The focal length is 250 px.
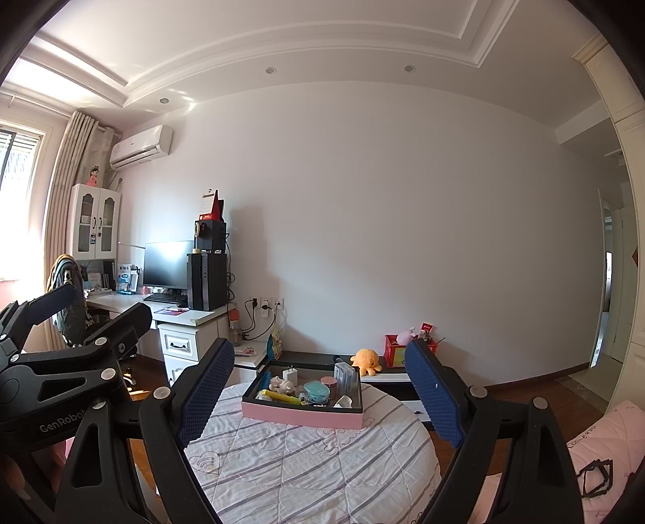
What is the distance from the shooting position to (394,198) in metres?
1.64

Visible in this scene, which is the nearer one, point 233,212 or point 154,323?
point 154,323

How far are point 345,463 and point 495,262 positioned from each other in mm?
1841

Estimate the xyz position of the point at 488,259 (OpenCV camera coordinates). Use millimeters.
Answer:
(1307, -130, 1575)

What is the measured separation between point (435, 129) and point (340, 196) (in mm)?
997

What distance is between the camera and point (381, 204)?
5.426ft

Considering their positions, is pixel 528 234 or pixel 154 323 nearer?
pixel 154 323

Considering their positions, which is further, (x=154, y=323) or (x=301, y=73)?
(x=301, y=73)

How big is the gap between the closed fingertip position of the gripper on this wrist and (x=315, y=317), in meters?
1.62

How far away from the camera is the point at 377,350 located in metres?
1.69

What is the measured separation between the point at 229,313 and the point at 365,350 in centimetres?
95.9

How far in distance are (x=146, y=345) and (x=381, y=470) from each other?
2.48 metres

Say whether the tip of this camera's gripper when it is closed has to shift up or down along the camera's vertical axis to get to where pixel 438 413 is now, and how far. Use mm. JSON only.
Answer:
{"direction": "down", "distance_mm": 18}

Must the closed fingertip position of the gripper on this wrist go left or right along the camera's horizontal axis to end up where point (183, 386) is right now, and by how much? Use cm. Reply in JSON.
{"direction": "left", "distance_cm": 5.2}

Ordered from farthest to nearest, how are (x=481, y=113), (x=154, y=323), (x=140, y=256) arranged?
(x=140, y=256)
(x=481, y=113)
(x=154, y=323)

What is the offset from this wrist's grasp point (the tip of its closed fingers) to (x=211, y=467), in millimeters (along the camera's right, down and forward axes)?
(-196, 312, 191)

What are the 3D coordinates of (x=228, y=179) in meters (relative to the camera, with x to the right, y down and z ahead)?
(-0.701, -0.764, 1.761)

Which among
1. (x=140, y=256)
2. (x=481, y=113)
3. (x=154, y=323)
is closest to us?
(x=154, y=323)

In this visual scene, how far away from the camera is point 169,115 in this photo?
1815mm

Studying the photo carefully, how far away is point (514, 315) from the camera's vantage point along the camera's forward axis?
1.56 metres

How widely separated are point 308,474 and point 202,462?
7.84 inches

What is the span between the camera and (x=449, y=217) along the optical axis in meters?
1.60

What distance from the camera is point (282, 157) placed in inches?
67.31

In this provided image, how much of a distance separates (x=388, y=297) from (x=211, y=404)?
167.7 centimetres

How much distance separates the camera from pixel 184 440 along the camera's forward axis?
62 mm

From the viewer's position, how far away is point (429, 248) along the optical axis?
1.63 metres

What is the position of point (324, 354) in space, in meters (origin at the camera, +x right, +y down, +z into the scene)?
(0.045, 0.559, 1.713)
